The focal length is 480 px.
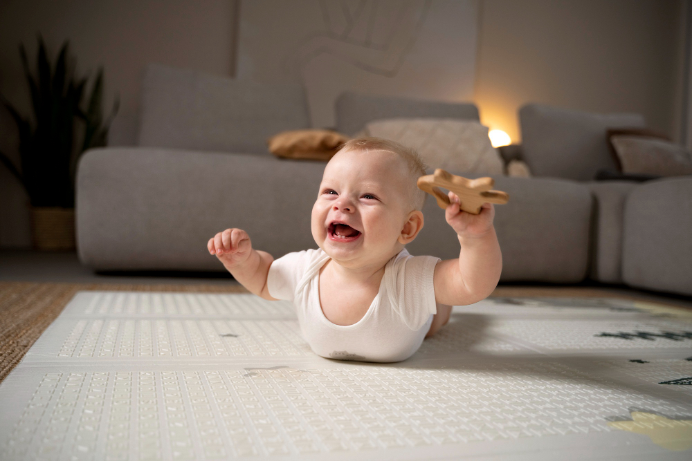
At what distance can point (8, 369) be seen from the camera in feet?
1.83

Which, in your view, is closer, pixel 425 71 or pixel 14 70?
pixel 14 70

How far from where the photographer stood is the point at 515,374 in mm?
645

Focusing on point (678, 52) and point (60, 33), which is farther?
point (678, 52)

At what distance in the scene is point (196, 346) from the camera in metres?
0.70

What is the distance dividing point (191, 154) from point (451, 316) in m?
1.01

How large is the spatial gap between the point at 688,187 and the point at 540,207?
449mm

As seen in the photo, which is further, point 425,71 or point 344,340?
point 425,71

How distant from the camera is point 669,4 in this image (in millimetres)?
3830

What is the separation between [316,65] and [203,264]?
1.86 metres

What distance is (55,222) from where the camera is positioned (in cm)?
245

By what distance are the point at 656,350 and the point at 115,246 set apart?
4.69ft

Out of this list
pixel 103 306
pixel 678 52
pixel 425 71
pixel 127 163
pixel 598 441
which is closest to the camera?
pixel 598 441

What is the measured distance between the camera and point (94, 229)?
58.7 inches

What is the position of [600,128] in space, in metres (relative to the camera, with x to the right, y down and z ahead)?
(1.36, -0.55, 2.57)

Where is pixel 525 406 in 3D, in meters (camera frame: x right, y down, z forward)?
(0.19, 0.19, 0.52)

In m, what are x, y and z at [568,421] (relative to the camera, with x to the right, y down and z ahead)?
(0.22, 0.19, 0.48)

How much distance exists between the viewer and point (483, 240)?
0.57m

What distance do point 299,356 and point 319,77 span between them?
258cm

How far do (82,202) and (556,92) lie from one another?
3.32 meters

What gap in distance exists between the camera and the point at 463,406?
517 millimetres

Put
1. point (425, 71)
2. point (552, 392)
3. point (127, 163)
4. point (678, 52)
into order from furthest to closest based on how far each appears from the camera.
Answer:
1. point (678, 52)
2. point (425, 71)
3. point (127, 163)
4. point (552, 392)

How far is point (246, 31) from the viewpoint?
113 inches
